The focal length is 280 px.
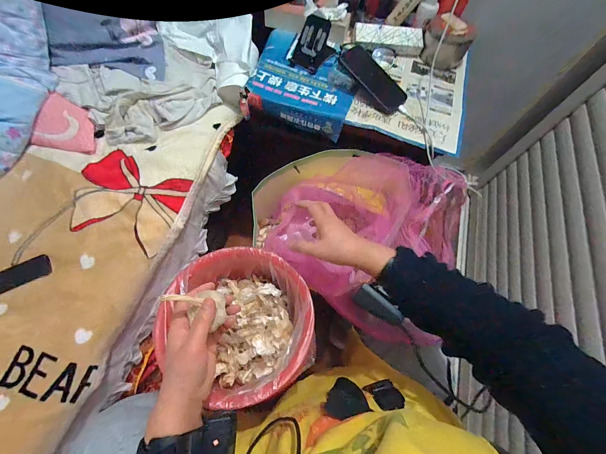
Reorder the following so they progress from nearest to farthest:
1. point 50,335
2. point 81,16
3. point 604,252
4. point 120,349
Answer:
point 604,252, point 50,335, point 120,349, point 81,16

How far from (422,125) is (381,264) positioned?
0.356 metres

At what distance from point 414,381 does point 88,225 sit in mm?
643

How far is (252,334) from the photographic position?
0.443m

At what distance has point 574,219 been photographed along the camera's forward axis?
35.5 cm

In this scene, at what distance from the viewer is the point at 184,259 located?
0.620m

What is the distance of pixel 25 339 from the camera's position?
17.59 inches

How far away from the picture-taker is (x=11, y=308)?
1.499 ft

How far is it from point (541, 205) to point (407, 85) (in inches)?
14.57

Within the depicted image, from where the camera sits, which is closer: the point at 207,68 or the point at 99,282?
the point at 99,282

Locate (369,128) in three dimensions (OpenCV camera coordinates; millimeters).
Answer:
(136, -200, 562)

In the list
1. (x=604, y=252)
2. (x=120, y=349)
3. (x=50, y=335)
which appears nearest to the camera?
(x=604, y=252)

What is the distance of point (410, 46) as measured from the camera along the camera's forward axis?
2.101 feet

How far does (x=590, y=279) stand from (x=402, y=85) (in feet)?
1.658

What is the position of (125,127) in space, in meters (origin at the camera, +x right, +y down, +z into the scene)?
(-0.386, -0.216, 0.595)

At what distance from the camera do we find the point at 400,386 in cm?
45.4

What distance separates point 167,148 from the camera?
1.955ft

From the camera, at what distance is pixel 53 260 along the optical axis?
484 mm

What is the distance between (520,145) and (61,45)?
3.964 ft

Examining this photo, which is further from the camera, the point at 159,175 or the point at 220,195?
the point at 220,195

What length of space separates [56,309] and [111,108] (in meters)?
0.419

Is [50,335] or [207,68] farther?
[207,68]

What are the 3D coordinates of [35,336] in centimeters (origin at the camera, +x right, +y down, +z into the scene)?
(-43.7, 17.8, 44.8)
